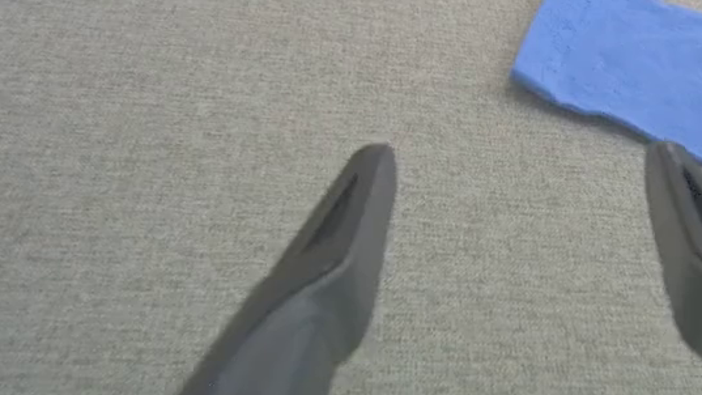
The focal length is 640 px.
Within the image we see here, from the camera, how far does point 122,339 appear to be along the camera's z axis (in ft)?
0.529

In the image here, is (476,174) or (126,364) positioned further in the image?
(476,174)

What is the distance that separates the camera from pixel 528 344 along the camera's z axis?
0.523ft

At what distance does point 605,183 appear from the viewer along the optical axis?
0.628ft

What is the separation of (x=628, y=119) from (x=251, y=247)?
0.127m

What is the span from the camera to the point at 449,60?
8.91 inches

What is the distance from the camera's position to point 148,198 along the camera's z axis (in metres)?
0.185

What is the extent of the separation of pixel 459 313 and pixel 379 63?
98 millimetres

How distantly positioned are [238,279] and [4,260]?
5.4 cm

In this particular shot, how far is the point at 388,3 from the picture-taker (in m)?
0.248

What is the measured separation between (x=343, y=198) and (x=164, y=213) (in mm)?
96

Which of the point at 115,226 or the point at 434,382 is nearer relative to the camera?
the point at 434,382

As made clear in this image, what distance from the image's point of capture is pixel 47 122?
7.89 inches

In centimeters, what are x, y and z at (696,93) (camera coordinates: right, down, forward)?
(13.0, -3.8, 22.0)

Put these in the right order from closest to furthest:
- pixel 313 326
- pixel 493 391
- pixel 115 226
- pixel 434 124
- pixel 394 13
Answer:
pixel 313 326
pixel 493 391
pixel 115 226
pixel 434 124
pixel 394 13

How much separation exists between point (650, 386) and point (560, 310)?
0.094ft

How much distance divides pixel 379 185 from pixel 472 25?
0.531 ft

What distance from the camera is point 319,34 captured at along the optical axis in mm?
231

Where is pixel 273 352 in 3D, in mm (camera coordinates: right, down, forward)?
(-8, 17, 76)

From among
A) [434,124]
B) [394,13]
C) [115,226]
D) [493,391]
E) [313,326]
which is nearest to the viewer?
[313,326]

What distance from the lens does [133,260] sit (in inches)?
6.80

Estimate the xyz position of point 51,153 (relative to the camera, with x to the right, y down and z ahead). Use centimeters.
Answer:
(-7.9, -1.3, 19.3)
